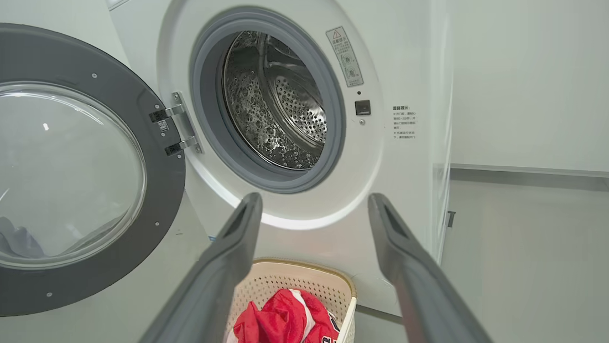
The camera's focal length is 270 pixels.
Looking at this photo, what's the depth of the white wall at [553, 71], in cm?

73.4 centimeters.

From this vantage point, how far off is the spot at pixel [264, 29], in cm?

41.2 centimeters.

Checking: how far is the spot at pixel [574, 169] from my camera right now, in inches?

31.3 inches.

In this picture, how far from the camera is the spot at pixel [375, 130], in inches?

15.6 inches.

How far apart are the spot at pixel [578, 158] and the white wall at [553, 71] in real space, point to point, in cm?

27.2 centimeters.

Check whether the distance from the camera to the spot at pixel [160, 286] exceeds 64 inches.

No.

